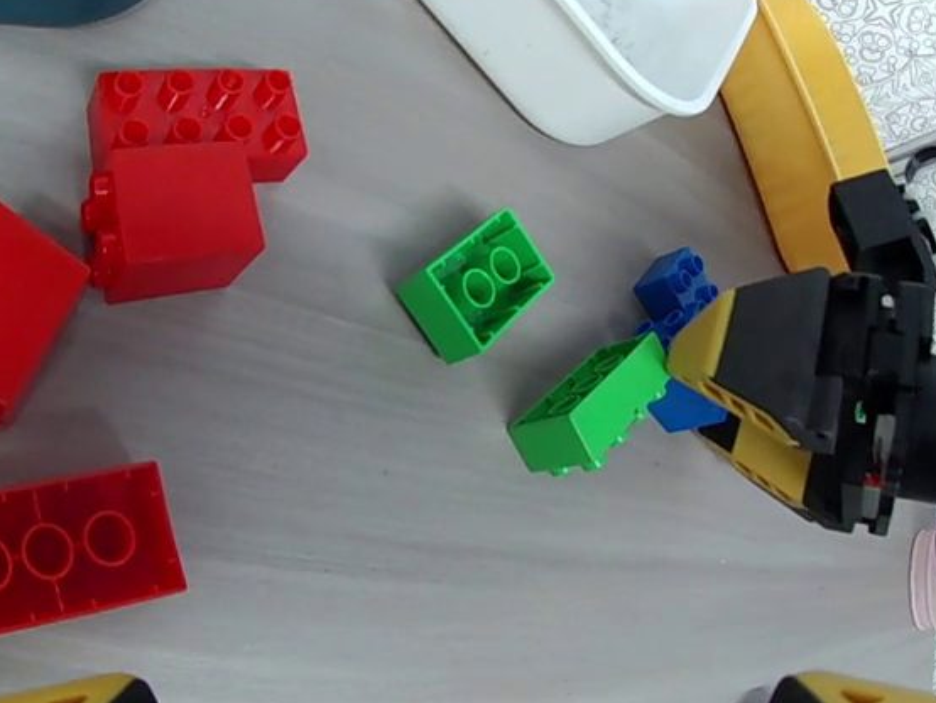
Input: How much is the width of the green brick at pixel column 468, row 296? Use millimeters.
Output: Roughly 32 mm.
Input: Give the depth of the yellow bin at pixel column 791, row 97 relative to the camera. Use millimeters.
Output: Roughly 370 mm.
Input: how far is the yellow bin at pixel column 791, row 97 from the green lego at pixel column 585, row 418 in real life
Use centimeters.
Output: 28.8 cm
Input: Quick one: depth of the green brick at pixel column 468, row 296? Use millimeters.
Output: It's about 239 mm away.
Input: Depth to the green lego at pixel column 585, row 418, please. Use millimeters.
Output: Approximately 235 mm.
